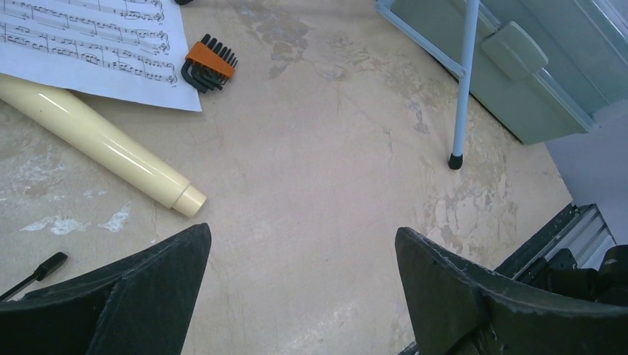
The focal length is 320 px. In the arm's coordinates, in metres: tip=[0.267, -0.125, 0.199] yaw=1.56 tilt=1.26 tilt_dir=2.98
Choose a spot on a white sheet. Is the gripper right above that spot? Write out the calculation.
White sheet: at (98, 47)
Going straight down, the gripper lands at: (222, 270)
Offset right in the image ~ -0.141 m
Offset up in the image ~ 0.185 m
Image right, in the arm's axes = (cos(yaw), sin(yaw)) = (cos(1.56), sin(1.56)) = (0.011, 1.000)
Image up, in the arm's axes = (-sin(yaw), cos(yaw)) = (-1.000, 0.011)
Move = offset right * image right + offset up * image up = -0.141 * (0.011, 1.000) + 0.185 * (-1.000, 0.011) = (-0.187, -0.139) m
Target = tip + move = (0.267, -0.125) + (-0.187, -0.139) = (0.080, -0.264) m
Length of the move = sqrt((-0.187)**2 + (-0.139)**2) = 0.233 m
Lined up (within 0.02 m)? 0.233 >= 0.02, so no
